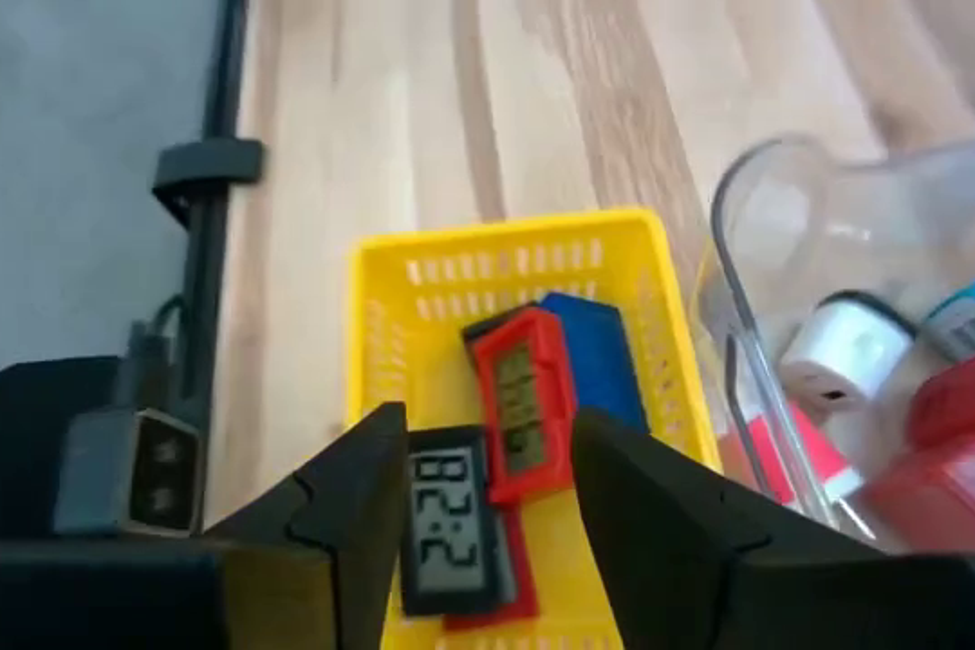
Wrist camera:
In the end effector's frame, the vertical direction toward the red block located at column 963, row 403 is down.
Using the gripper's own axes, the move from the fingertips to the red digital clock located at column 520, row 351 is 2.0 cm to the right, 2.7 cm down and 10.2 cm forward.
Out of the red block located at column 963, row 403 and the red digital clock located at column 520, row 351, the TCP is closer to the red digital clock.
